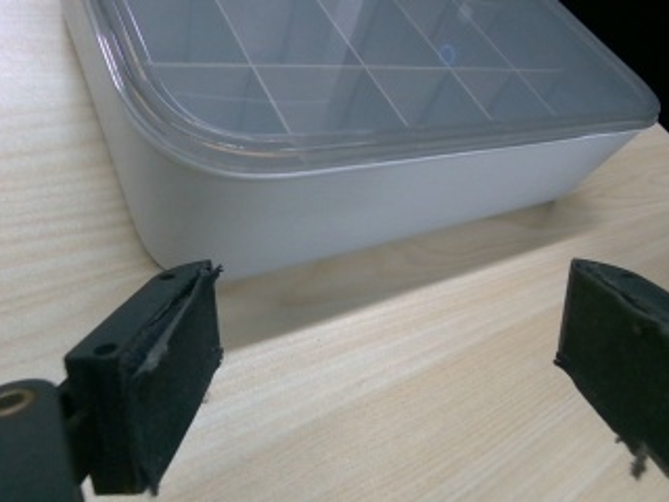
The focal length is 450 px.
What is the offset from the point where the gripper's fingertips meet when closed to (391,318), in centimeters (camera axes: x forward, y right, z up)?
(11.5, 1.4, -2.8)

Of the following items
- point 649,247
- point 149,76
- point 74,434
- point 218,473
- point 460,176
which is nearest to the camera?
point 74,434

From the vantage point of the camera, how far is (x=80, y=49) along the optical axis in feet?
0.736

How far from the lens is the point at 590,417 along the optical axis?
0.239 meters

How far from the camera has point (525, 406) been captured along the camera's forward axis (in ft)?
0.744

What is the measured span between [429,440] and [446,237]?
0.125 m

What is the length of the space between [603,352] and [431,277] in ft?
0.571

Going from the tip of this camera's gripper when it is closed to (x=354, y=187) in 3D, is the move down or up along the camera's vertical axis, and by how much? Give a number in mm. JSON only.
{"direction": "up", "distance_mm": 30}

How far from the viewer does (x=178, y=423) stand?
79mm

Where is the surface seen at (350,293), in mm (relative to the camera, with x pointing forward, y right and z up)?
(226, 8, -21)

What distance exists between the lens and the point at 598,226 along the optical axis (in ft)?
1.114

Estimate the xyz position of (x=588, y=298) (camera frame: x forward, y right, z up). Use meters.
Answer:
(0.084, 0.049, -0.009)

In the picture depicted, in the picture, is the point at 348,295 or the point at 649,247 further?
the point at 649,247

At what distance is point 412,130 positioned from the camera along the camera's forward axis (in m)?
0.171

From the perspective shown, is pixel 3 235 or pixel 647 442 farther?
pixel 3 235

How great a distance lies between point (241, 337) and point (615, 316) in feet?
0.483

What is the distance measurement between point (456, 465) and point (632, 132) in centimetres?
21.1

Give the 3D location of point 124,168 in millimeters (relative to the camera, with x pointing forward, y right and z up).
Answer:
(172, -78, 31)

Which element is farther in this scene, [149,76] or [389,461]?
[389,461]

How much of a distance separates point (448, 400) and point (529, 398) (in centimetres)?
5.2

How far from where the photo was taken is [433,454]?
0.635 ft

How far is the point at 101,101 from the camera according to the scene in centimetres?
19.1

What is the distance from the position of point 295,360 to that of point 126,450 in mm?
131

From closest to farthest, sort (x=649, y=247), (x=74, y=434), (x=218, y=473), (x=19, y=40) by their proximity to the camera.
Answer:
(x=74, y=434), (x=218, y=473), (x=19, y=40), (x=649, y=247)

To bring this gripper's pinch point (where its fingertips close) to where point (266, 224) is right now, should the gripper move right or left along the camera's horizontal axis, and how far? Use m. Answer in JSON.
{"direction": "left", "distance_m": 0.040}

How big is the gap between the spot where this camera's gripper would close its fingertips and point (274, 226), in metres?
0.070

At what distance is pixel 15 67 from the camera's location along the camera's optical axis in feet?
0.755
